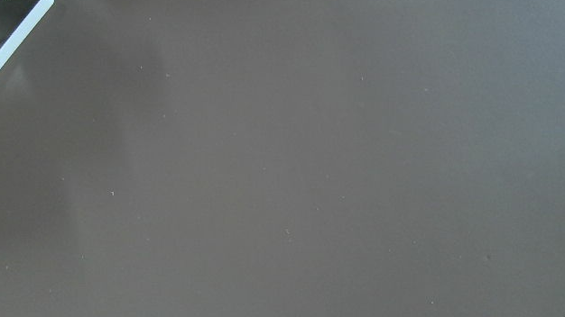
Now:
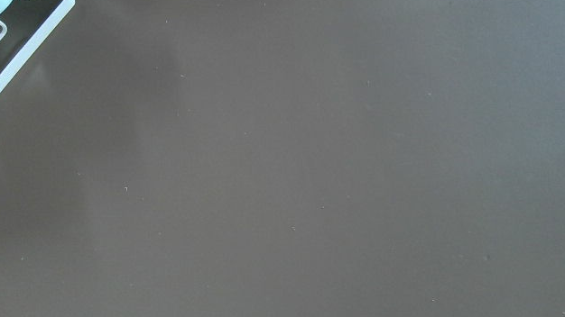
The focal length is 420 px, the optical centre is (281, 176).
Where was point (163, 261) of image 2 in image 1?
[153, 268]
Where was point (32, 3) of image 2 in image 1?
[8, 2]
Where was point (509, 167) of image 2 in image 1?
[509, 163]
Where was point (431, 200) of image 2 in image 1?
[429, 199]
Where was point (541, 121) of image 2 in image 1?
[542, 115]
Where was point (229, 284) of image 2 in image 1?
[221, 290]
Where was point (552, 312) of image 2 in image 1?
[554, 312]
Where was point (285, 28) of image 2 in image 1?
[274, 23]
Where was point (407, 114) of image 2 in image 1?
[403, 111]
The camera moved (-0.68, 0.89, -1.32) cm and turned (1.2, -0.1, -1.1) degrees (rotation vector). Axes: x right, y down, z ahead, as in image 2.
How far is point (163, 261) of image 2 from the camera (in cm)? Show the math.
Same point in image 1: (153, 268)
Lens distortion: small
Corrected for the turn = (153, 268) rotated by (-1.2, 0.1, 1.1) degrees = (151, 275)
Parallax in y = 275 - 261 = 14 px
Pixels from centre = 275 - 176 = 99 px
Depth = (focal length * move down - pixels from centre * move ahead) / parallax = (420 * 0.89 - 99 * (-1.32)) / 14 = (373.8 - (-130.68)) / 14 = 504.48 / 14 = 36.0 cm
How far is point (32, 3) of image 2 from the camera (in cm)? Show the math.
Same point in image 1: (8, 2)
Lens distortion: small
Corrected for the turn = (8, 2) rotated by (-1.2, 0.1, 1.1) degrees = (15, 7)
Parallax in x = 15 - 32 = -17 px
Pixels from centre = 15 - 281 = -266 px
Depth = (focal length * move right - pixels from centre * move ahead) / parallax = (420 * (-0.68) - (-266) * (-1.32)) / (-17) = (-285.6 - 351.12) / (-17) = -636.72 / (-17) = 37.5 cm
